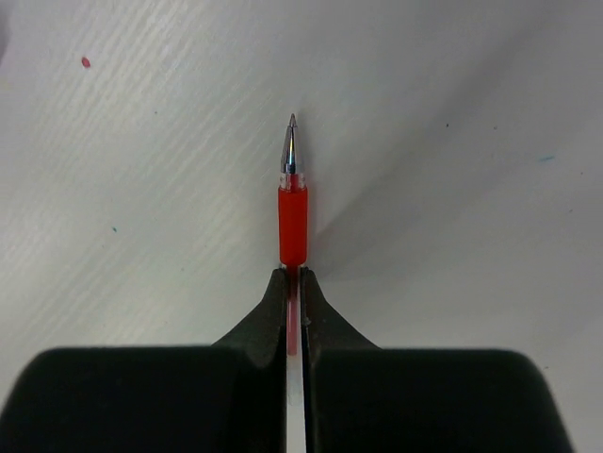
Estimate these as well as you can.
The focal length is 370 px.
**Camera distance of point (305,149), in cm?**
~12.6 centimetres

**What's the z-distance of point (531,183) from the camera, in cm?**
~13.2 centimetres

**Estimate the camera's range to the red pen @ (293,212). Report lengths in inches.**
~5.1 inches

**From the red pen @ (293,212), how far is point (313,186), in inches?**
~0.5 inches

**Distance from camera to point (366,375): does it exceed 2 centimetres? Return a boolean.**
True

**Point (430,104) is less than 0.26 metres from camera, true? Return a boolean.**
True

